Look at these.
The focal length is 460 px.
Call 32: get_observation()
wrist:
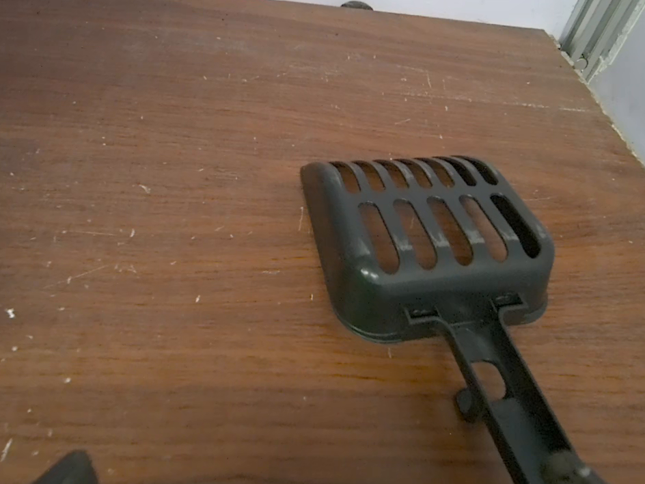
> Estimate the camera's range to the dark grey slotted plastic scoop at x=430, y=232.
19.2 centimeters
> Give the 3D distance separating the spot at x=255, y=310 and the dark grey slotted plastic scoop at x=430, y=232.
7.8 centimeters
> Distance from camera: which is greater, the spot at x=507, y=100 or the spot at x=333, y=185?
The spot at x=507, y=100
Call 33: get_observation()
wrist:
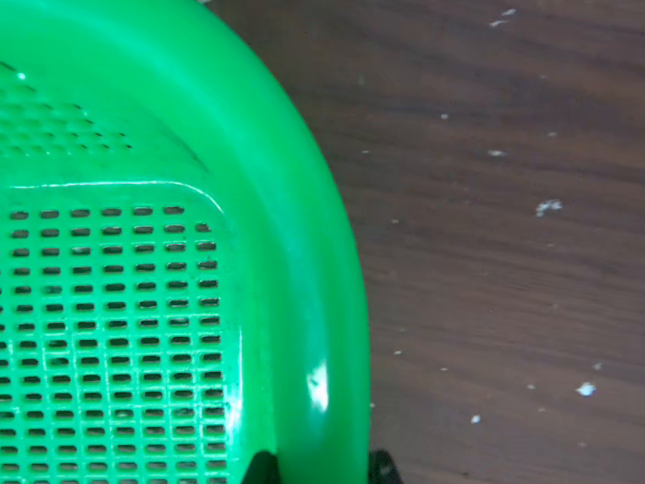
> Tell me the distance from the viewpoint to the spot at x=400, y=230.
17.8 centimeters
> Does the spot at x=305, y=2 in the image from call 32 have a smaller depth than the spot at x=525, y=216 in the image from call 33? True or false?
False
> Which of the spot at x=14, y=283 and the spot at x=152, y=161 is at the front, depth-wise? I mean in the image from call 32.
The spot at x=14, y=283
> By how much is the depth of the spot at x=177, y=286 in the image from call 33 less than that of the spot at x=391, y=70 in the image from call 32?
16.7 centimeters
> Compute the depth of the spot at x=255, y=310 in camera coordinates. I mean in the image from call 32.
19.1 centimeters
